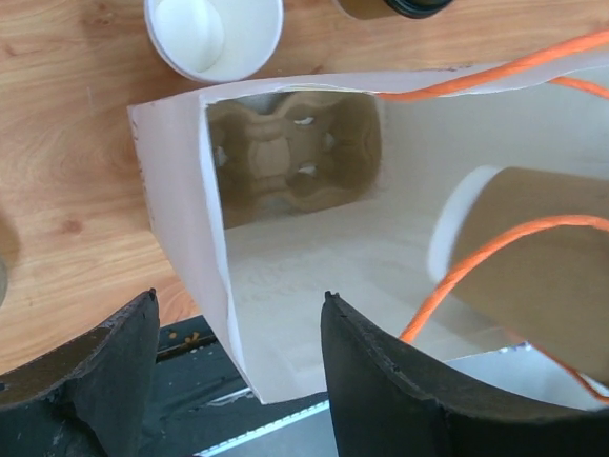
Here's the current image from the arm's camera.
> State the lateral offset of the white cup located at column 215, row 26 with respect to the gripper tips. Reply in plain English.
I'd say 2.3 cm left.
> How far must I push the gripper forward so the fingertips line up with the white cup located at column 215, row 26? Reply in plain English.
Close to 28.6 cm.
